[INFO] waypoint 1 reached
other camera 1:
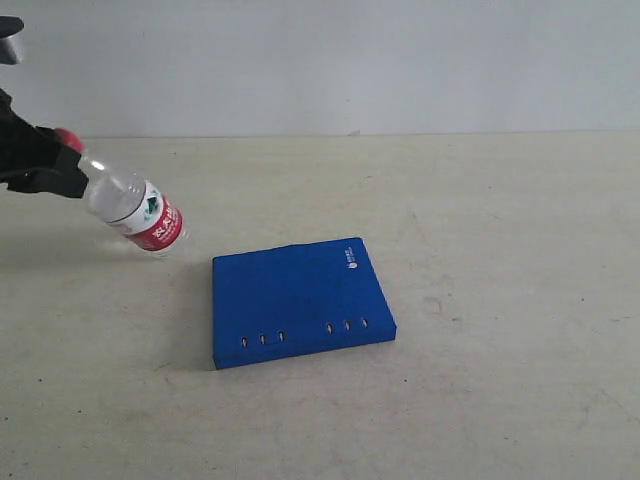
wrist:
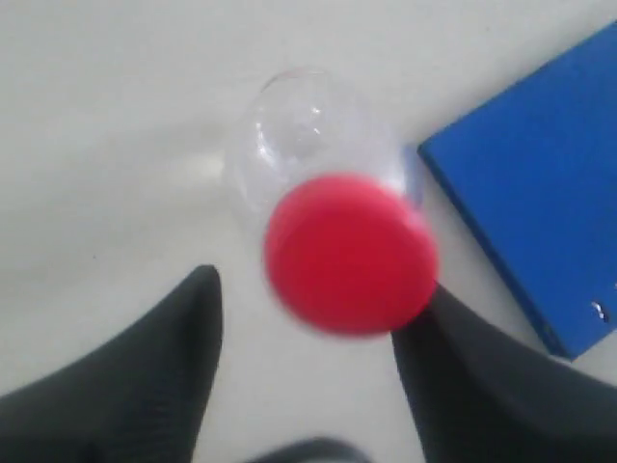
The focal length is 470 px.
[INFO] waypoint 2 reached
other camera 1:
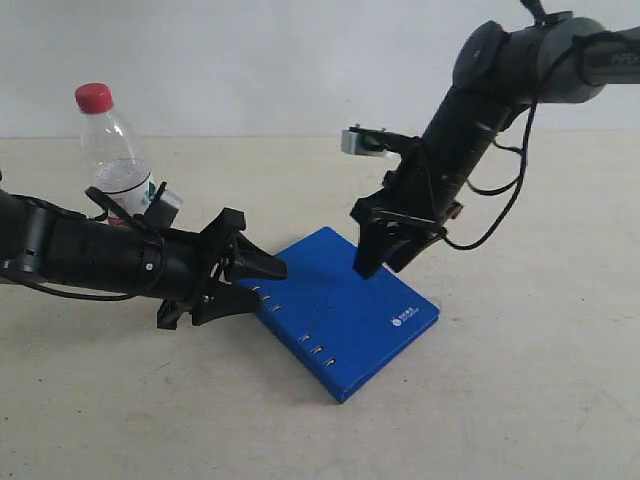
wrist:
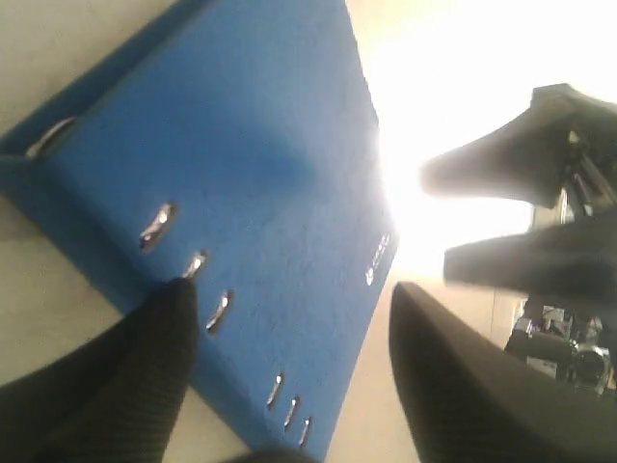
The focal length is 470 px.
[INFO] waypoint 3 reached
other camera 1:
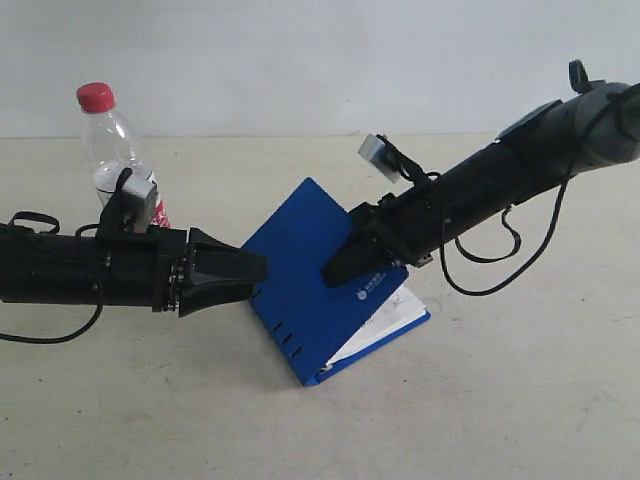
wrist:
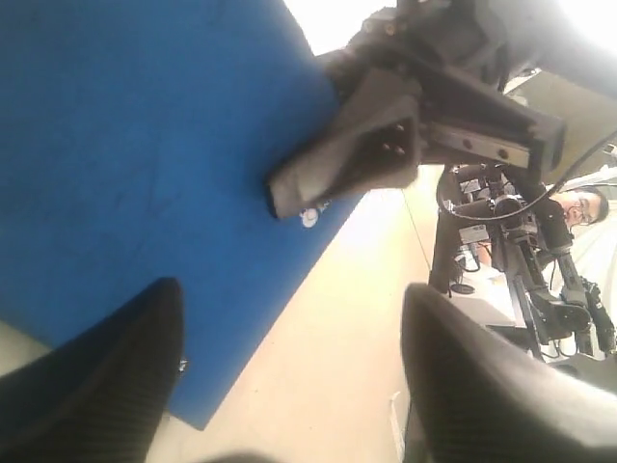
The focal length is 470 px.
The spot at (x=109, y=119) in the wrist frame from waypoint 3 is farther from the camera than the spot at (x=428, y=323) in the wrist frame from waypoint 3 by 4 cm.
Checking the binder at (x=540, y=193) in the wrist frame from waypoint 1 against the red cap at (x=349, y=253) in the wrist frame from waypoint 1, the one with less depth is the red cap.
